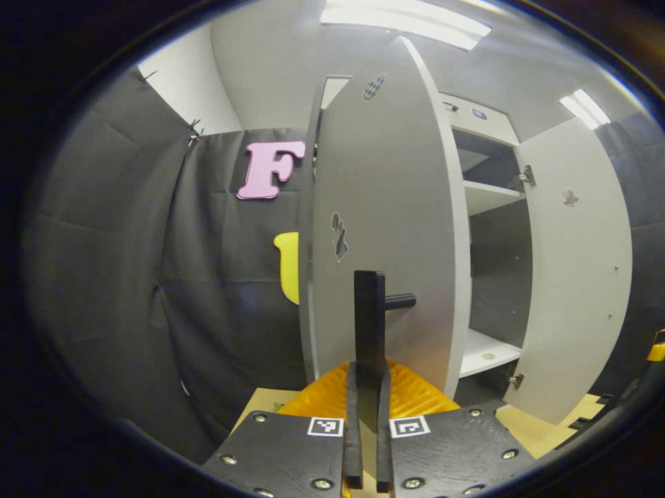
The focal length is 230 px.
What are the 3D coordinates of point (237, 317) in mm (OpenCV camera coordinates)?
(-395, 307, 806)

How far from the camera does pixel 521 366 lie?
329 mm

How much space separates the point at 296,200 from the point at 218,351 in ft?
2.633

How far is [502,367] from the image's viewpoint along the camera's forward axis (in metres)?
0.405

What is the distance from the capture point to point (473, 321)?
600 millimetres

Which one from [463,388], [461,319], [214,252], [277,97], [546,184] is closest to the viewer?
[461,319]

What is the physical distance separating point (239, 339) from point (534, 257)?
3.456 ft

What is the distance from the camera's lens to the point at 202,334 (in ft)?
2.502

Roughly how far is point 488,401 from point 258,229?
1064 millimetres

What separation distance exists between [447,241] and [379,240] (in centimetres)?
6.5

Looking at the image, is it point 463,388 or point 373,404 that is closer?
point 373,404

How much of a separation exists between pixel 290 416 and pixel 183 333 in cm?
98.4

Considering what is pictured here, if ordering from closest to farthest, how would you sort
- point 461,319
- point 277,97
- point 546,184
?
point 461,319, point 546,184, point 277,97

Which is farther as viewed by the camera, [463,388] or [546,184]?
[463,388]

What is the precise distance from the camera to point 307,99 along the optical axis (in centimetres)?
176.5

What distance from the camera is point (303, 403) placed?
80 millimetres

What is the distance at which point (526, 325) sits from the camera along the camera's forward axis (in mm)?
362

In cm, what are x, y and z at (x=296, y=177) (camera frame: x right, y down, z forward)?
(-15.8, -34.3, 89.1)

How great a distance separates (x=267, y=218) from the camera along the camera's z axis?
2.828 feet

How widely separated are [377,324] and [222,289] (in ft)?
2.781

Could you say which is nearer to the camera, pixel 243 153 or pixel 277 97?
pixel 243 153

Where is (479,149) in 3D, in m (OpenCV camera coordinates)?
(0.377, -0.310, 0.436)

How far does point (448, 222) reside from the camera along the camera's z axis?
0.343 ft
